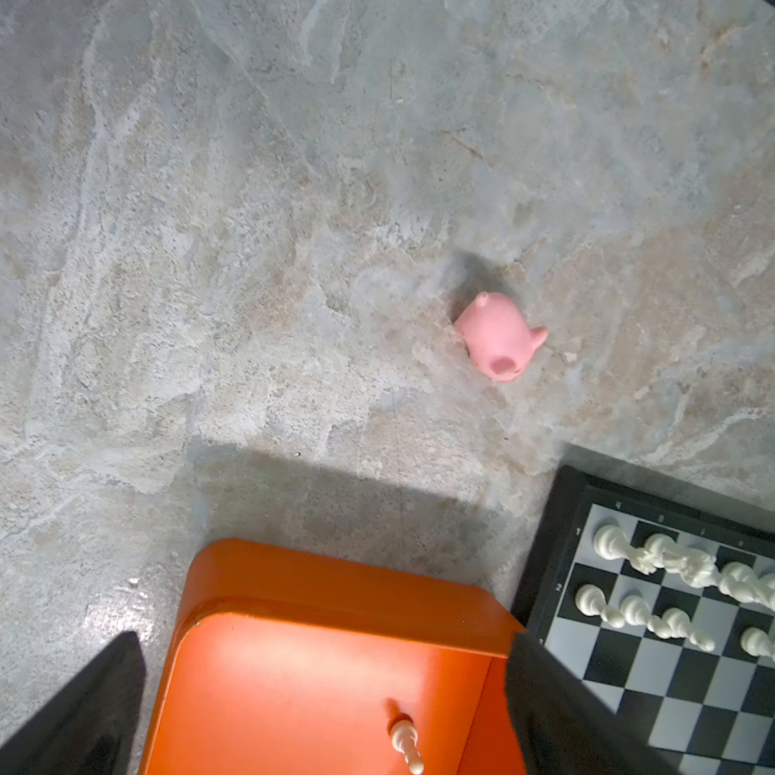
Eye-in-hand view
**Question:** To close the horizontal gap between the pink pig toy and the gripper by moving only the pink pig toy, should it be shifted left or right?
**Answer:** Left

**Question:** Which way, left or right, would I slide the gripper in a photo edit to move it toward the pink pig toy?
**Answer:** Right

**Question:** Is the left half of the image free of the part of the board located at 733,717?
**Answer:** Yes

